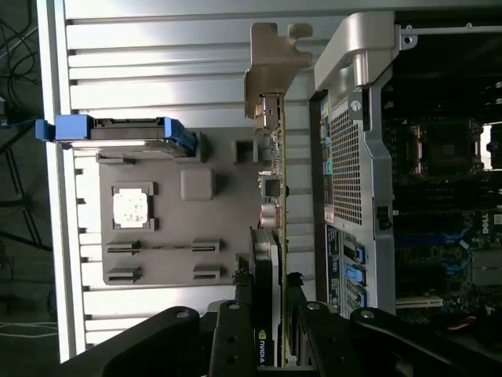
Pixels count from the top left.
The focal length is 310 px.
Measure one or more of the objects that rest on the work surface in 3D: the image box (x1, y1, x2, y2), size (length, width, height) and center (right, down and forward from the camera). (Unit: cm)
silver computer case: [315, 12, 398, 317], [29.6, 4.4, 16.6], [10.5, 0.6, 33.2] cm

